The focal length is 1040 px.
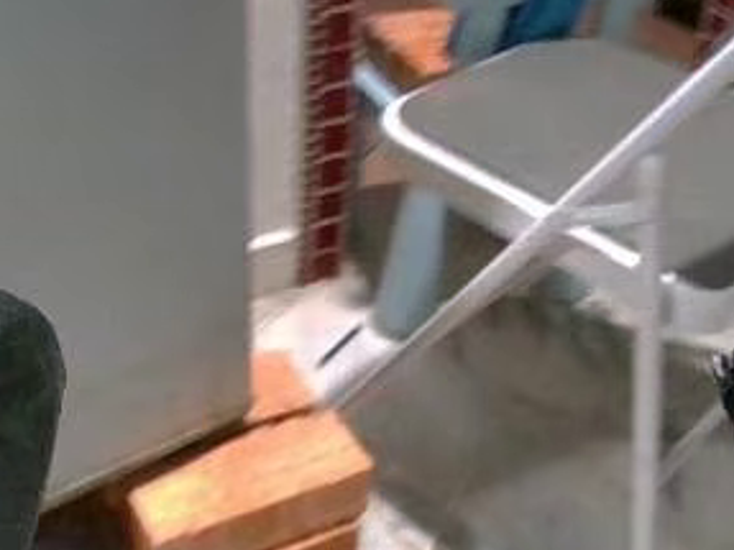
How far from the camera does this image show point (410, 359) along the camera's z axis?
1045 millimetres

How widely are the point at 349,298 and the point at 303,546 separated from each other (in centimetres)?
55.9

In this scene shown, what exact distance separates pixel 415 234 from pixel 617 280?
1.577ft

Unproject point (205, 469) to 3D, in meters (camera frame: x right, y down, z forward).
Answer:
(-0.146, 0.175, 0.910)

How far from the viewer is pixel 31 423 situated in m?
0.089

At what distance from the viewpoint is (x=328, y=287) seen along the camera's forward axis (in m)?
1.458

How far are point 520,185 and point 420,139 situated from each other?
114 millimetres

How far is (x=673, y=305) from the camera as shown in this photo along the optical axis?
32.83 inches

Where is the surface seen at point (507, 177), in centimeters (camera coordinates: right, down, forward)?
(12.4, -8.7, 92.2)

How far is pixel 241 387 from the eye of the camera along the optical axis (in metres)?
0.905

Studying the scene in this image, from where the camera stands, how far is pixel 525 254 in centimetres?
88.3

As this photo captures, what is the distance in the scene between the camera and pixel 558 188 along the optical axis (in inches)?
35.77

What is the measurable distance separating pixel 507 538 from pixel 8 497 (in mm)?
1075

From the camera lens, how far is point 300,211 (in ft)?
4.556

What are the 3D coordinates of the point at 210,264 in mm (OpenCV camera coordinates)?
(-126, -8, 814)

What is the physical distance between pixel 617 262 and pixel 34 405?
2.595 ft

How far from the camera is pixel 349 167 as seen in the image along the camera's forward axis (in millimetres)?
1377
